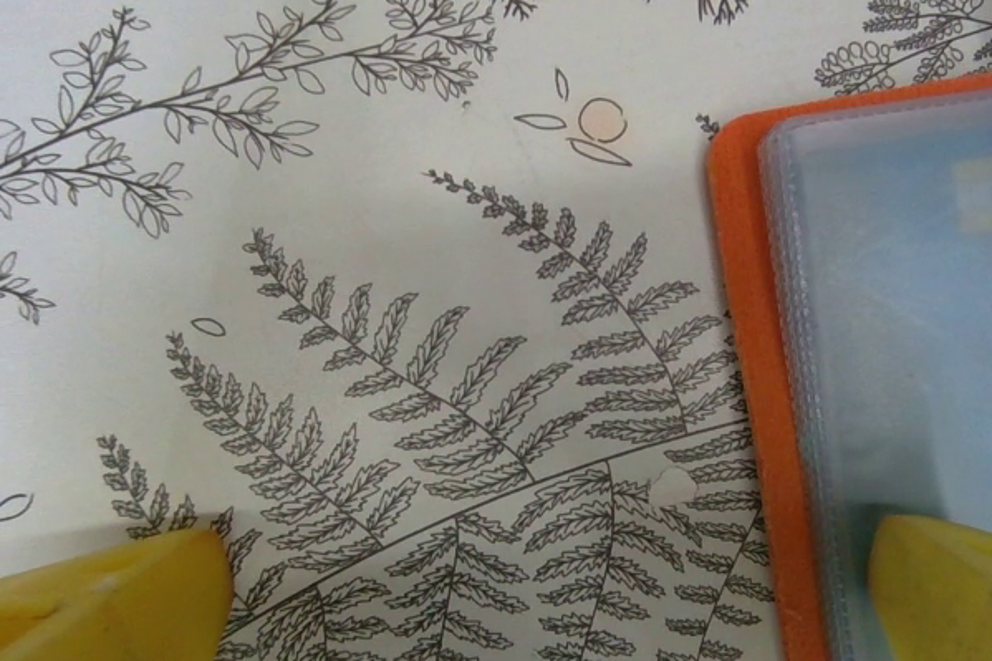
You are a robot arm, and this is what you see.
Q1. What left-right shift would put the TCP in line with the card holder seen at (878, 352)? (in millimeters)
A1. right by 46

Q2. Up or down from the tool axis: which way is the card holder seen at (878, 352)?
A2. up

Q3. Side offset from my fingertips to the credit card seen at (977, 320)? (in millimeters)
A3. right by 61

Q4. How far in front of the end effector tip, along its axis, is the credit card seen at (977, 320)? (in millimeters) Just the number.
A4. 13

